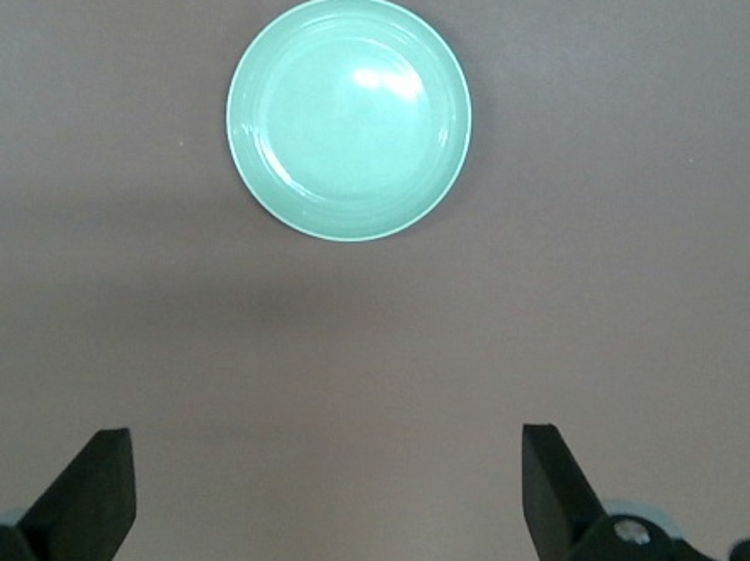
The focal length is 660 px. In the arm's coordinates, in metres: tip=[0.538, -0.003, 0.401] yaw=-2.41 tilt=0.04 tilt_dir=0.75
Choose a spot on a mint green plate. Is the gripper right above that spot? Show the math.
Mint green plate: pixel (351, 94)
Going straight down, the gripper lands at: (372, 214)
Gap right in the picture ≈ -0.017 m
Gap up in the picture ≈ 0.101 m
Picture right, in the arm's axes = (cos(yaw), sin(yaw)) = (cos(-2.41), sin(-2.41)) = (-0.744, -0.668)
Picture up, in the arm's axes = (-sin(yaw), cos(yaw)) = (0.668, -0.744)
Move = gap right × picture right + gap up × picture up = -0.017 × (-0.744, -0.668) + 0.101 × (0.668, -0.744) = (0.080, -0.064) m
New position = tip + move = (0.538, -0.003) + (0.080, -0.064) = (0.618, -0.067) m
Distance to move = √(0.080² + (-0.064)²) = 0.102 m
Lined up (within 0.02 m)? 0.102 ≥ 0.02, so no
